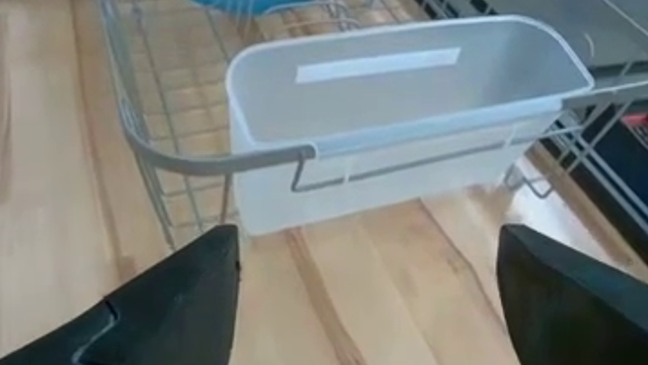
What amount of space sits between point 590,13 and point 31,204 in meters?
0.401

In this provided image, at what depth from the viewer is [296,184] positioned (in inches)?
10.86

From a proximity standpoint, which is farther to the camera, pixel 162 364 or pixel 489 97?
pixel 489 97

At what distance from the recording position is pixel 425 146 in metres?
0.288

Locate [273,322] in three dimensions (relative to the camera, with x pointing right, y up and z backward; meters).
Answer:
(-0.030, -0.082, -0.352)

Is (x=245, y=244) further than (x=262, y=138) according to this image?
Yes

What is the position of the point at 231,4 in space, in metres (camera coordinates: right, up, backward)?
(-0.084, 0.163, -0.529)

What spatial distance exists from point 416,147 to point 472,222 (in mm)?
156

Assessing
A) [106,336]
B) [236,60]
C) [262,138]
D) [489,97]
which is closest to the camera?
[106,336]

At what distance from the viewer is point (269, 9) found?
0.557 meters

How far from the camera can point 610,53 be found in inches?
15.07

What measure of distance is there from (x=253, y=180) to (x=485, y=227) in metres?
0.214

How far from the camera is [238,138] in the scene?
10.11 inches

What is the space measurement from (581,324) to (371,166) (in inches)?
8.37

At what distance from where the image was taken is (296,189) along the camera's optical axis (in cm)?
28.5

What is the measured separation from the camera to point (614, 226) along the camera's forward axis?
0.437 m

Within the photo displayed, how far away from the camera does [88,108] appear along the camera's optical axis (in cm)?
45.5

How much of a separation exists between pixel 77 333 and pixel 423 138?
0.222 metres

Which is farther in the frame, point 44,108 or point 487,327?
point 44,108

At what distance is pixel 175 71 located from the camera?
0.497 meters

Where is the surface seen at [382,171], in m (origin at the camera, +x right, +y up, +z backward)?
(0.030, 0.006, -0.297)

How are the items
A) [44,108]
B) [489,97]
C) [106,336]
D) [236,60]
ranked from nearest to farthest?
[106,336] → [236,60] → [489,97] → [44,108]

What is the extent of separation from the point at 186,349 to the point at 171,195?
0.336 m
